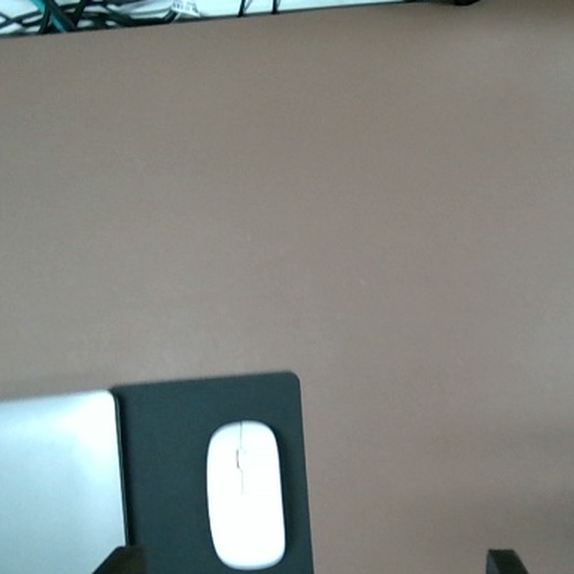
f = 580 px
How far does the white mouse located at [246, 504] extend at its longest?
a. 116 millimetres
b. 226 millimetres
a. 116 millimetres
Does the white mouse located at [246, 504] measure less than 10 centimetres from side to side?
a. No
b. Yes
b. Yes
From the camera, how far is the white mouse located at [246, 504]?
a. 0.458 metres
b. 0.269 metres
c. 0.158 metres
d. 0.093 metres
a. 0.458 metres
